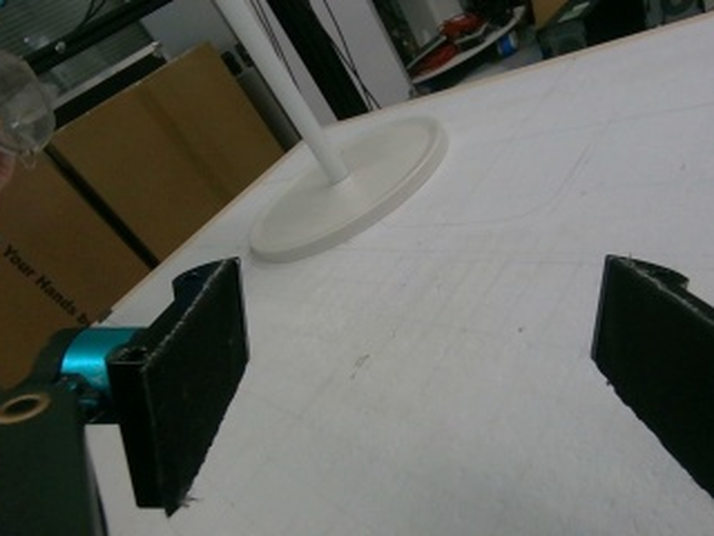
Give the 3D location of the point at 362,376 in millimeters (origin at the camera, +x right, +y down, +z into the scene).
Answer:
(3, 54, 243)

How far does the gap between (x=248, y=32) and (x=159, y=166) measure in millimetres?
1675

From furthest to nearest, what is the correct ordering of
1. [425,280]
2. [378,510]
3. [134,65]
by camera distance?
[134,65]
[425,280]
[378,510]

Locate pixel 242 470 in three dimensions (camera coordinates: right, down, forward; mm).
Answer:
(-56, 99, 237)

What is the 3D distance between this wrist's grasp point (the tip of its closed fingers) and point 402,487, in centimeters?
10.2

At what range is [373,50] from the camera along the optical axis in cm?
245.4

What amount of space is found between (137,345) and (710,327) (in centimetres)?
8.3

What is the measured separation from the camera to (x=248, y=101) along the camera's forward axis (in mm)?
2137

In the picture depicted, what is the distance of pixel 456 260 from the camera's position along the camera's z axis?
0.278 m

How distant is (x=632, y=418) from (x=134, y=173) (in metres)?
1.978

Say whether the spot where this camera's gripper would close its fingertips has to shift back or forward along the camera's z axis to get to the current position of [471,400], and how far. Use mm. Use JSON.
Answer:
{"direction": "forward", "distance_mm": 82}

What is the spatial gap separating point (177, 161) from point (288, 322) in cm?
181.4

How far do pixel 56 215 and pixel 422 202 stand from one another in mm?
1720

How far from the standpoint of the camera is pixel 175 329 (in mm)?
76

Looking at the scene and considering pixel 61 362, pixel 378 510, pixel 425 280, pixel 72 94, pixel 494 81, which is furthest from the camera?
pixel 72 94

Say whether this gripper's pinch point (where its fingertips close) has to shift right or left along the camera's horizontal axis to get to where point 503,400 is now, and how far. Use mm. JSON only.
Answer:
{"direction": "right", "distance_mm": 45}

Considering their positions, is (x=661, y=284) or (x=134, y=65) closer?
(x=661, y=284)

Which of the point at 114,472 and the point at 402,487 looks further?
the point at 114,472

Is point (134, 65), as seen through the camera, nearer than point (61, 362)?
No

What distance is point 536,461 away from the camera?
161 mm

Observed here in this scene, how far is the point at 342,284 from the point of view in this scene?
1.072ft

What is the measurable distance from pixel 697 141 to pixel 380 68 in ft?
8.001

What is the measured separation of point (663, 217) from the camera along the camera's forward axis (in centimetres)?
21.5

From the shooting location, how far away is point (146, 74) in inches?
78.92

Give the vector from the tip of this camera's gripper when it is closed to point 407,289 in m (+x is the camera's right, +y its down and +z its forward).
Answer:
(0.017, 0.006, 0.170)

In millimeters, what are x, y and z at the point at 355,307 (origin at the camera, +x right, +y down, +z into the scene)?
(-1, 24, 296)

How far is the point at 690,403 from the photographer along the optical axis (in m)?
0.072
